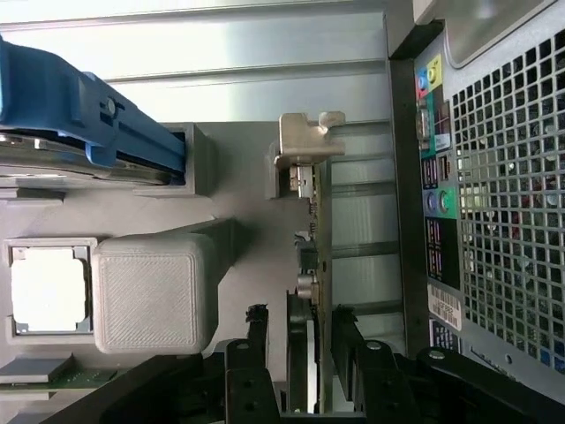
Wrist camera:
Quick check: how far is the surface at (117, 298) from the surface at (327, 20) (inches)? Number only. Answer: 8.4
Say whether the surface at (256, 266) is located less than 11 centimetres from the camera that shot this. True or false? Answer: false
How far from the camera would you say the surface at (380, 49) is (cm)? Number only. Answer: 22.4
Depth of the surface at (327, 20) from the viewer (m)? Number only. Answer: 0.223
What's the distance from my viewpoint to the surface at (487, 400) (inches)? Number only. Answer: 3.2
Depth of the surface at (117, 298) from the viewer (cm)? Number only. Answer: 8.3
